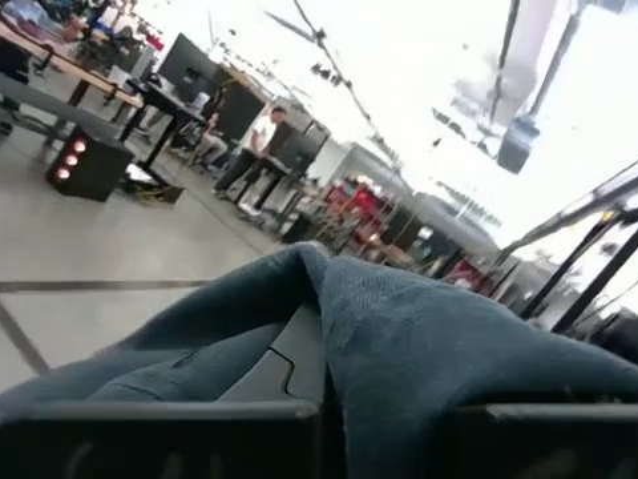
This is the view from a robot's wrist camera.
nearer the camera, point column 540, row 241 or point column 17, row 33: point column 17, row 33
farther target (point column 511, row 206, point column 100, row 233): point column 511, row 206
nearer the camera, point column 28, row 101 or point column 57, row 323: point column 57, row 323
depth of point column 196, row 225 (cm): 484
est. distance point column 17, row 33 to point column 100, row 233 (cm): 143
